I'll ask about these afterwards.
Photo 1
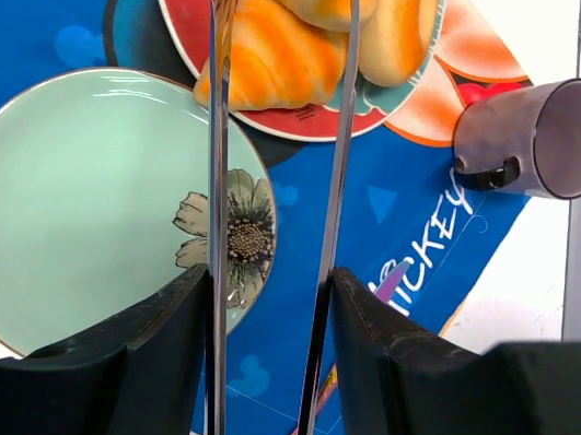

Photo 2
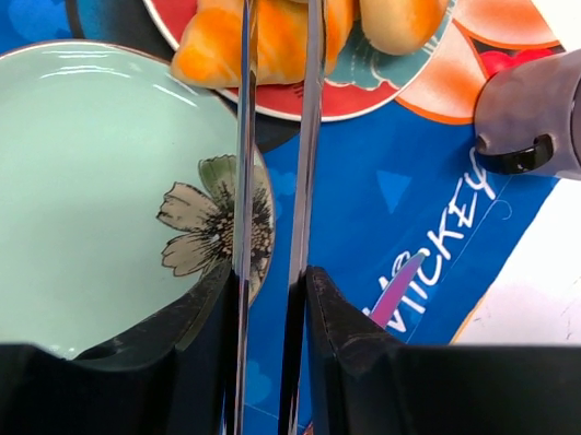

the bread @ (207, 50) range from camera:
212 mm.
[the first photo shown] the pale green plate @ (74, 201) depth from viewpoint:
270 mm.
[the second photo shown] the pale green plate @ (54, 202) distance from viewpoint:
240 mm.
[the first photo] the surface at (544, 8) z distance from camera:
402 mm.
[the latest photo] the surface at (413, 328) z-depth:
352 mm.
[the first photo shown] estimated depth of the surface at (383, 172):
354 mm.
